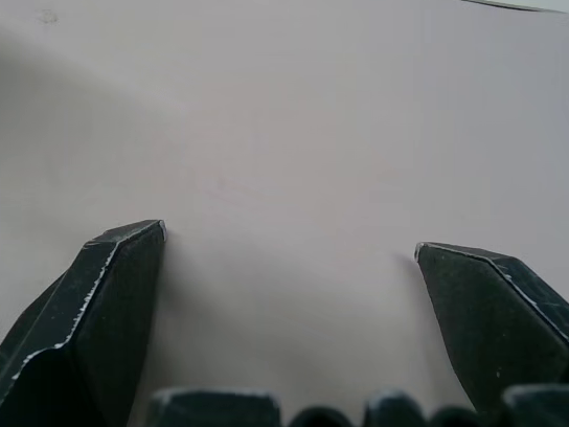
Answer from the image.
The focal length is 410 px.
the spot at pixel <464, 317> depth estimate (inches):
3.2
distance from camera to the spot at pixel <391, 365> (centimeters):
9.4
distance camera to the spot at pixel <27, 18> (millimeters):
140
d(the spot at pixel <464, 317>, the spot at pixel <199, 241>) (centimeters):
6.2
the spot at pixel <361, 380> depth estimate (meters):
0.091
